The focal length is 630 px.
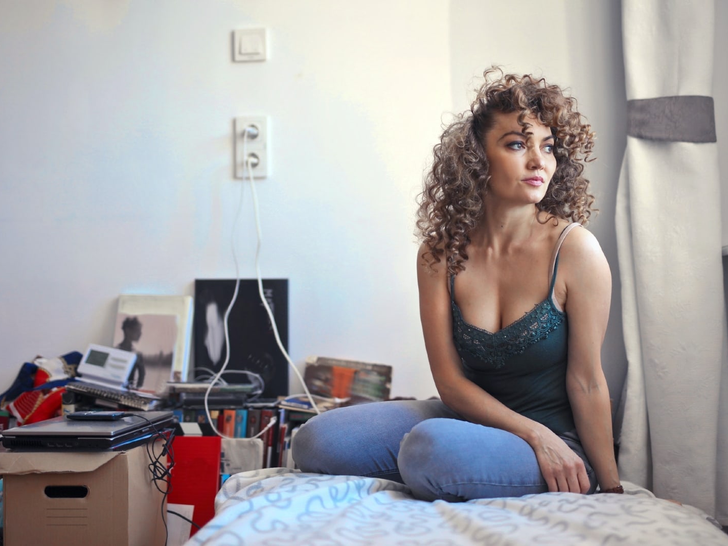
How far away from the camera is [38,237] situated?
2.15 m

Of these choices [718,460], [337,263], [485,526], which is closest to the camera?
[485,526]

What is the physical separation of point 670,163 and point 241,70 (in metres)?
1.36

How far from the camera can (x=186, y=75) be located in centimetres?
211

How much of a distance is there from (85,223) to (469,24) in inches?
56.3

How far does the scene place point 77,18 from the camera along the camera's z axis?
2.16 meters

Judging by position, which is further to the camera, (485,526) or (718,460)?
(718,460)

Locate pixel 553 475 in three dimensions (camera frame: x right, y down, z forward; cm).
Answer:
(34, 36, 111)

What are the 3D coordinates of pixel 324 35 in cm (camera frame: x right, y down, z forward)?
(-13, -78, 206)

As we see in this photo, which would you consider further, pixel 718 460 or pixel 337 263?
pixel 337 263

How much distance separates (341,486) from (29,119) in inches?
71.1

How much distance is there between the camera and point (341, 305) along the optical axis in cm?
204

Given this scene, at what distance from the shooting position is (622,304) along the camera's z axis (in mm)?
1757

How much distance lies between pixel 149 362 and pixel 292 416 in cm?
53

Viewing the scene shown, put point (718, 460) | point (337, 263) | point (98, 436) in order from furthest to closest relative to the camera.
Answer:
point (337, 263)
point (718, 460)
point (98, 436)

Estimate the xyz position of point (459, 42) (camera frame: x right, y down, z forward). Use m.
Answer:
(0.31, -0.73, 2.00)

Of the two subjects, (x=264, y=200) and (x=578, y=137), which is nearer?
(x=578, y=137)

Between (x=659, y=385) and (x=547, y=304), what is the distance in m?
0.65

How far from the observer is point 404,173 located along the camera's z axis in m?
2.02

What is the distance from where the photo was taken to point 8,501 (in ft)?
4.39

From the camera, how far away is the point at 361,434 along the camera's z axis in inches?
50.6

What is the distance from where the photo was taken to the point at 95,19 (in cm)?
215

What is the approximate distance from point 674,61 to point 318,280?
1.23m
